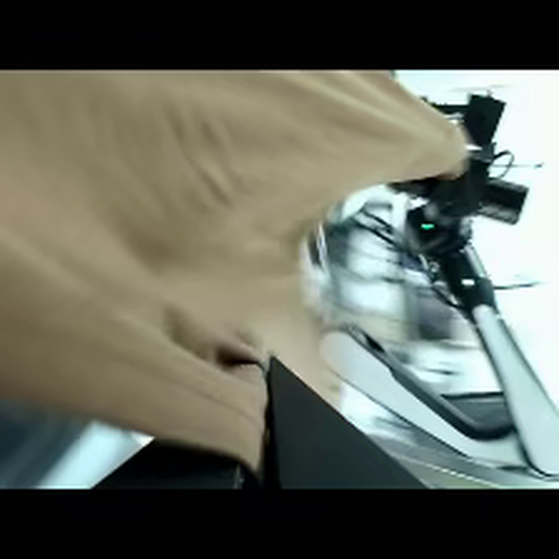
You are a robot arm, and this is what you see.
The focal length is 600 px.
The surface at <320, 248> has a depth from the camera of 1.29m.
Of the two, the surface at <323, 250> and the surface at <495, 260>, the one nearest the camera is the surface at <323, 250>.
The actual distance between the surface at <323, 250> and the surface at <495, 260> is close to 2.27m.
